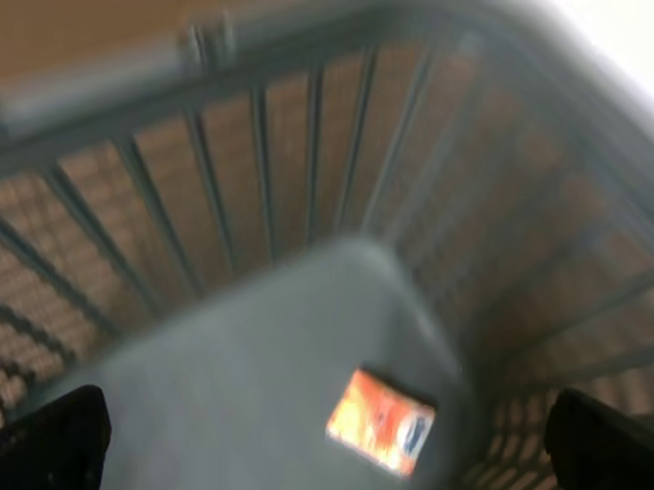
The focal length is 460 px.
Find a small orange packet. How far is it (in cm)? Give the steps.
Pixel: (380, 422)
Edge pixels: (341, 401), (422, 445)
Size in the image = sqrt((422 - 341)**2 + (445 - 401)**2) = 92 px
Physical size ~ 7.3 cm
Distance = focal length * physical size / size in the image = 460 * 7.3 / 92 = 36.5 cm
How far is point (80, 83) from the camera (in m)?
0.22
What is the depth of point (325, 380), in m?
0.39
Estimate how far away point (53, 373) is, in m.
0.37
